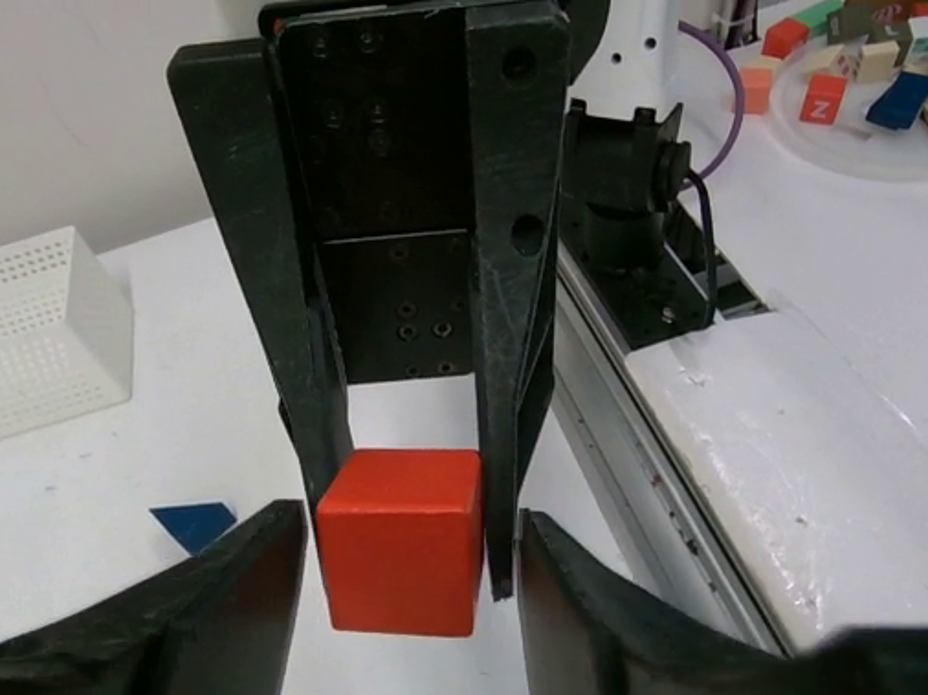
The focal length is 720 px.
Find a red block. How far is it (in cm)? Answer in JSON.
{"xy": [400, 521], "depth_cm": 13.7}
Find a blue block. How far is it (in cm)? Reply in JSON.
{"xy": [197, 527], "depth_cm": 50.5}
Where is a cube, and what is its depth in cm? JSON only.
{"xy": [828, 90], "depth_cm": 66.3}
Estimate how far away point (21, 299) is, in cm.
67.6
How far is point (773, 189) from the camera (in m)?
0.646
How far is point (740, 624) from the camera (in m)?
0.443
